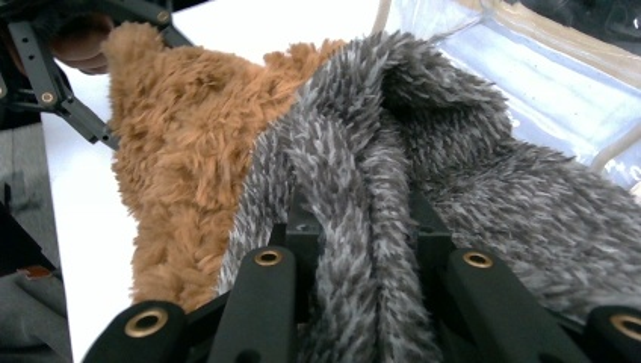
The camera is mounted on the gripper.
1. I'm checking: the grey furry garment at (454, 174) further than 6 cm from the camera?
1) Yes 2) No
1
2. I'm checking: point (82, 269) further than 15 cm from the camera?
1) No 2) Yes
2
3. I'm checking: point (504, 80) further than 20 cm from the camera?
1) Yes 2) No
1
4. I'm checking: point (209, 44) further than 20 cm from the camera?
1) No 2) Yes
2
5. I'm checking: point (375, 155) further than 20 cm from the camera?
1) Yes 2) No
2
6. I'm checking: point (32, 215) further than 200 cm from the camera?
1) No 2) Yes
1
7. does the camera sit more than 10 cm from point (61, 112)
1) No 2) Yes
2
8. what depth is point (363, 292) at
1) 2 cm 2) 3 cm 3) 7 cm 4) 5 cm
3
